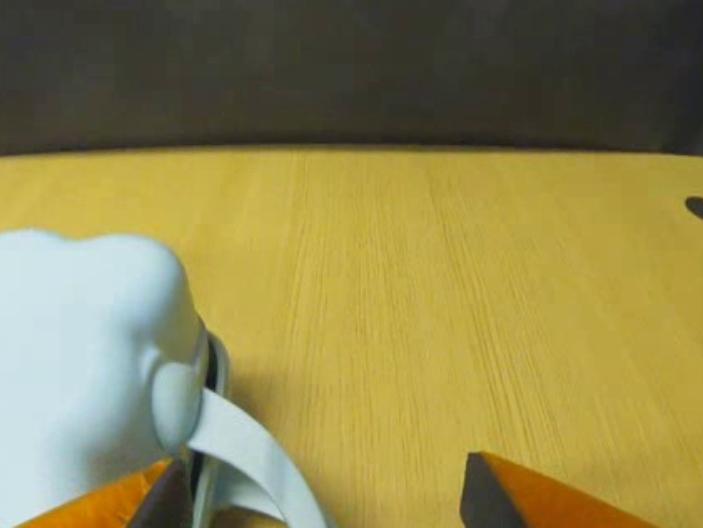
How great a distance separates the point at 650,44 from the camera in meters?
0.495

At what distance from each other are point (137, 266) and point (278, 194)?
13.11 inches

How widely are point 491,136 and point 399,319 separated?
0.323 meters

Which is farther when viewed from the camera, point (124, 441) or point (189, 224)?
point (189, 224)

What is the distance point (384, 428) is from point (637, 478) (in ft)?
0.513

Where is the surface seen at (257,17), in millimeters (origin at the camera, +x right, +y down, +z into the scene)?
(-90, -277, 472)

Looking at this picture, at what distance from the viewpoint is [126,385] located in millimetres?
153

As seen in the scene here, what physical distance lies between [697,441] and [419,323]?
21.4cm

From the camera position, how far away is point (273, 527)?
0.788ft

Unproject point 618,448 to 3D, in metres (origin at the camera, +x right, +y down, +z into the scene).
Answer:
(0.161, 0.126, 0.275)

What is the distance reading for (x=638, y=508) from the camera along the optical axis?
240mm

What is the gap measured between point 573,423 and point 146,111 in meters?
0.538

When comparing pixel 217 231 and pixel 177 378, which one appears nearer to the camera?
pixel 177 378

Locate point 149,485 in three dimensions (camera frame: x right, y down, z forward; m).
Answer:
(-0.054, 0.069, 0.126)

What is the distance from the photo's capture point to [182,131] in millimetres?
566

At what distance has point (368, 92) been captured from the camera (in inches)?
21.20

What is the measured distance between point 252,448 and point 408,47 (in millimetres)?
469

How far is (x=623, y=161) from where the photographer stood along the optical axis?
1.860 feet

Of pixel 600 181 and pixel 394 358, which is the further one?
pixel 600 181

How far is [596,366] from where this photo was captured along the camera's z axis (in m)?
0.328

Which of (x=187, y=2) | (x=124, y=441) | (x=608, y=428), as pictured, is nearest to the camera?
(x=124, y=441)

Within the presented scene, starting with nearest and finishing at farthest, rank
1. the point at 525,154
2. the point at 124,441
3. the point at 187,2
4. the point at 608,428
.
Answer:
the point at 124,441, the point at 608,428, the point at 187,2, the point at 525,154

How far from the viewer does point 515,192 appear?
1.665ft
